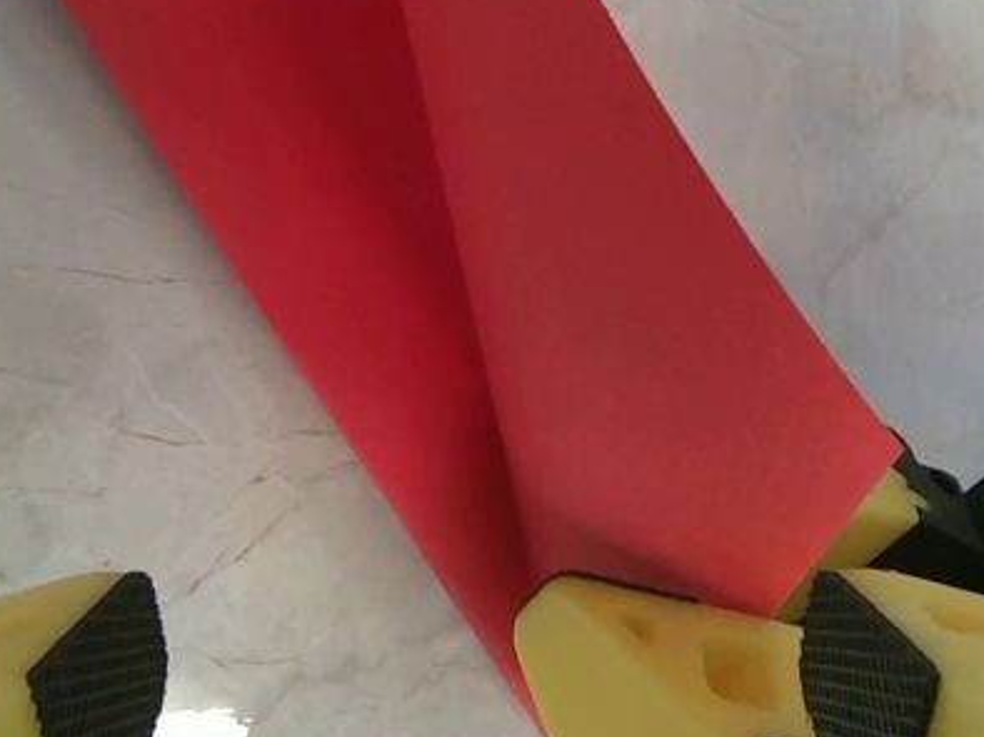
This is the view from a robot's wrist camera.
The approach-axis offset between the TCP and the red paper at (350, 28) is 8.4 centimetres.
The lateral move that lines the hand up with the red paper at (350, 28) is 2.0 centimetres left.
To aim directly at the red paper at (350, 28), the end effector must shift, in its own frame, up.
